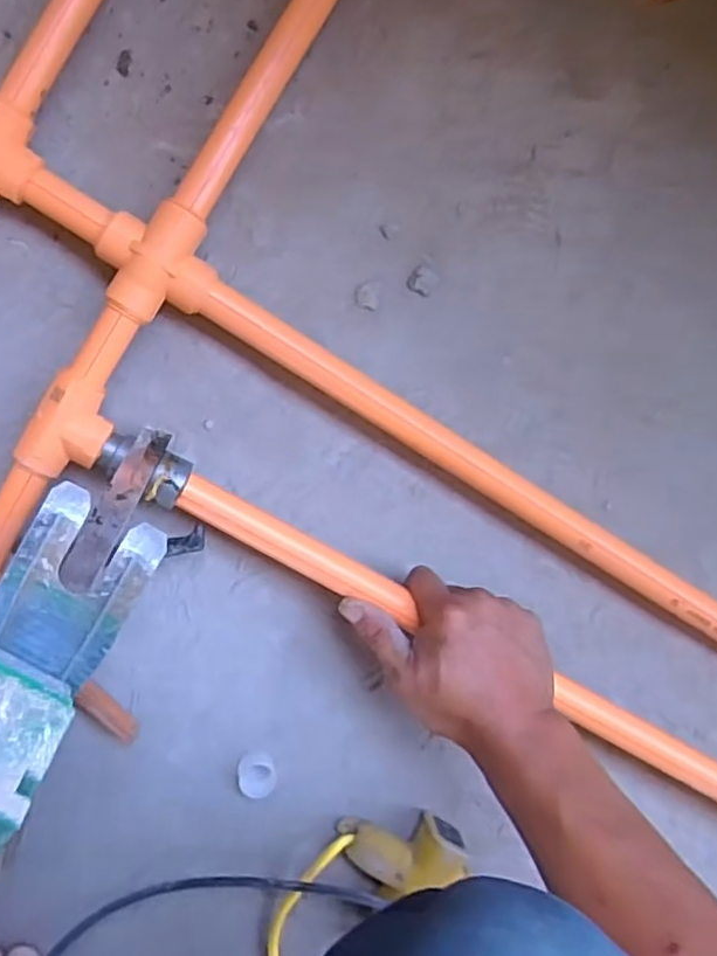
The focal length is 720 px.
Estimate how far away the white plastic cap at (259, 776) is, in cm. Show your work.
Edge pixels: (256, 751), (256, 800)
True size ≈ 3.7 cm
Size in pixels = 800 - 751 = 49 px
Distance from the camera = focal length · true size / size in pixels = 720 · 3.7 / 49 = 54.4 cm
